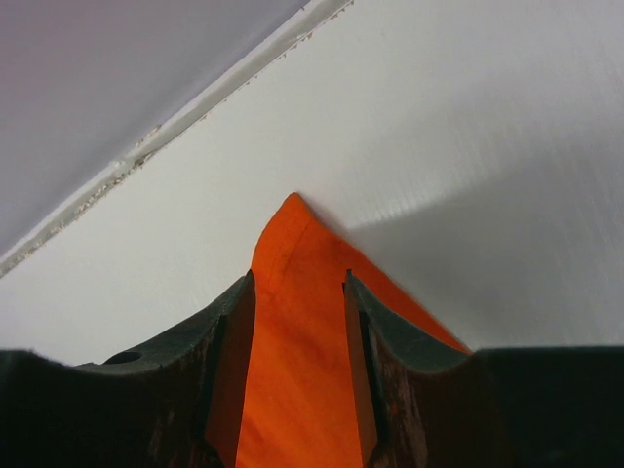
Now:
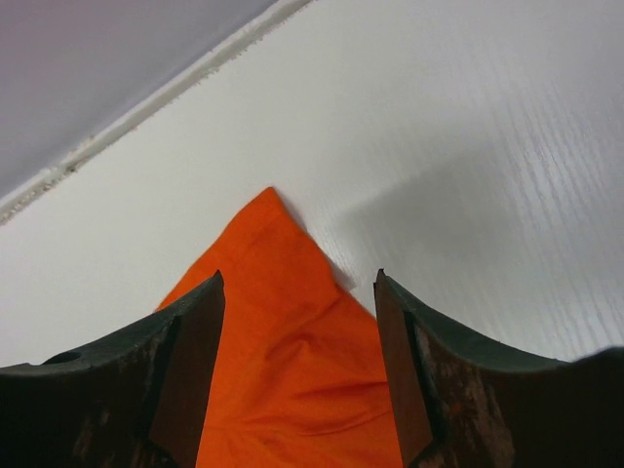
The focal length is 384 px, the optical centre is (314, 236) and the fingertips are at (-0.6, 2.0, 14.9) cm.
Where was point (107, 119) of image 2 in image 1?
[174, 106]
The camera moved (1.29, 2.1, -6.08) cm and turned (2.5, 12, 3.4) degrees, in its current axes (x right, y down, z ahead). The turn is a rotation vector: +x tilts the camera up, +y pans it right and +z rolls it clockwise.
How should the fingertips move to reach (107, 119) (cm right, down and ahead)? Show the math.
Same point in image 1: (174, 106)
Lens distortion: small
Corrected for the turn = (174, 106) rotated by (-2.5, -12, -3.4) degrees = (69, 123)
Shift in x = 69 - 107 = -38 px
Pixels from centre = 69 - 314 = -245 px
Depth = (focal length · move right - pixels from centre · move ahead) / shift = (384 · 1.29 - (-245) · (-6.08)) / (-38) = (495.36 - 1489.6) / (-38) = -994.24 / (-38) = 26.2 cm
Right of the camera ≈ -14.3 cm
Down from the camera ≈ -8.1 cm
Offset = (right, down, depth) - fingertips = (-14.3, -8.1, 26.2) - (-0.6, 2.0, 14.9) = (-13.7, -10.1, 11.3) cm
Between the fingers? no
